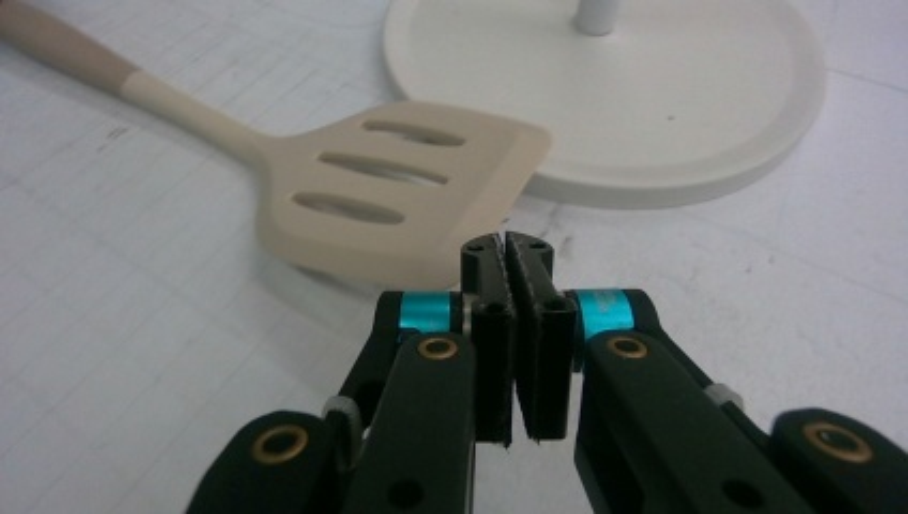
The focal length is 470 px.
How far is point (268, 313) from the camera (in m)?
0.156
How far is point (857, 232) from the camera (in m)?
0.173
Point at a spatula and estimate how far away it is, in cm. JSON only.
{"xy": [354, 187], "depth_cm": 17.2}
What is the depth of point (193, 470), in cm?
13.0
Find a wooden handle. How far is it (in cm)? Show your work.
Location: (35, 33)
Endpoints: (53, 64), (72, 28)
Size in the image = √((72 - 53)² + (64 - 28)²) = 41 px
Physical size ≈ 2.0 cm
Depth = focal length · physical size / size in the image = 470 · 2.0 / 41 = 22.9 cm
